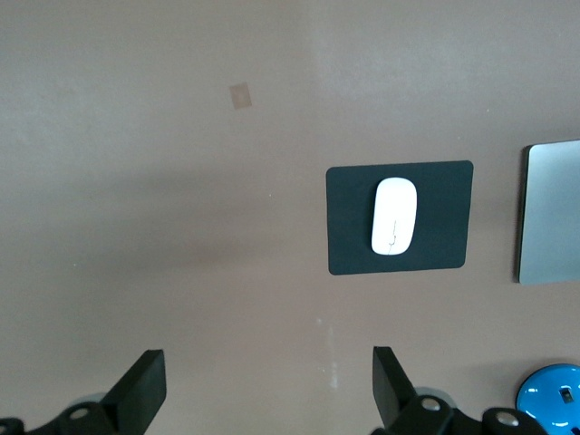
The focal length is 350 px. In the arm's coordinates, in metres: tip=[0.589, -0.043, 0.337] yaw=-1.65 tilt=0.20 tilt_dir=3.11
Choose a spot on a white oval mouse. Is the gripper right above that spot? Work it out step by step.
White oval mouse: pixel (395, 201)
Going straight down, the gripper lands at: (282, 195)
Offset right in the image ~ 0.156 m
Offset up in the image ~ -0.010 m
Image right, in the arm's axes = (cos(yaw), sin(yaw)) = (cos(-1.65), sin(-1.65)) = (-0.079, -0.997)
Image up, in the arm's axes = (-sin(yaw), cos(yaw)) = (0.997, -0.079)
Move = offset right * image right + offset up * image up = 0.156 * (-0.079, -0.997) + (-0.010) * (0.997, -0.079) = (-0.022, -0.155) m
New position = tip + move = (0.589, -0.043) + (-0.022, -0.155) = (0.567, -0.198) m
Length of the move = sqrt((-0.022)**2 + (-0.155)**2) = 0.157 m
Lined up (within 0.02 m)? 0.157 >= 0.02, so no
